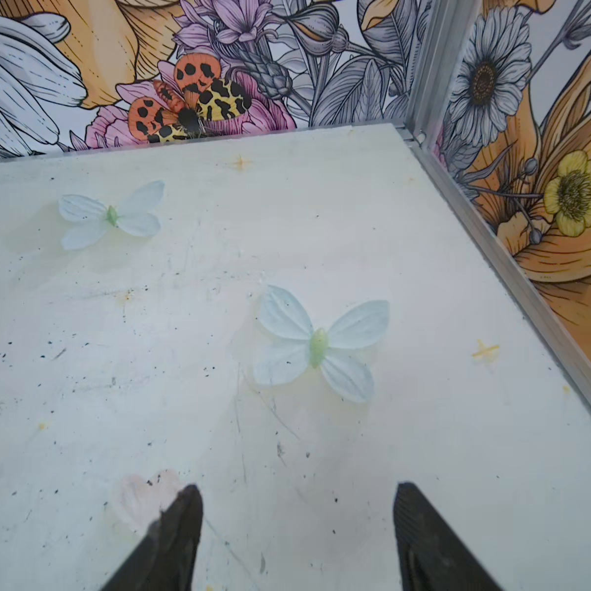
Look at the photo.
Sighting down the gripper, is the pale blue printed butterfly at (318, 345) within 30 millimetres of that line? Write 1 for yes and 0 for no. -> 0
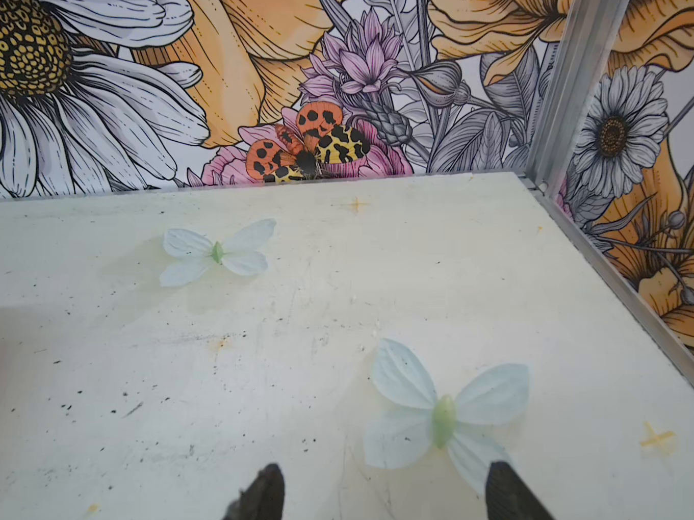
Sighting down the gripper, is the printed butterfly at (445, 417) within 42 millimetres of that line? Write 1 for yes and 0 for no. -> 0
